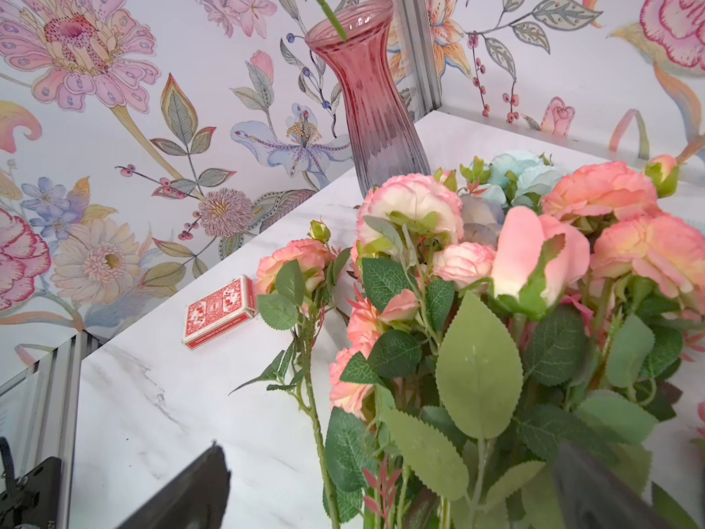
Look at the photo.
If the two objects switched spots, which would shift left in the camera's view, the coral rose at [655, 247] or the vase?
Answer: The coral rose
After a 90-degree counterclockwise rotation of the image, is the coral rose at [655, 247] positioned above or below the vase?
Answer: Above
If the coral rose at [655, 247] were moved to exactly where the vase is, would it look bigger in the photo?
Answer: No
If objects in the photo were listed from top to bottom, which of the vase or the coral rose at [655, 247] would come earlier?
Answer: The vase
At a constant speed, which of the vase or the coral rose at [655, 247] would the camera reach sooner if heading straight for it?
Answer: The coral rose
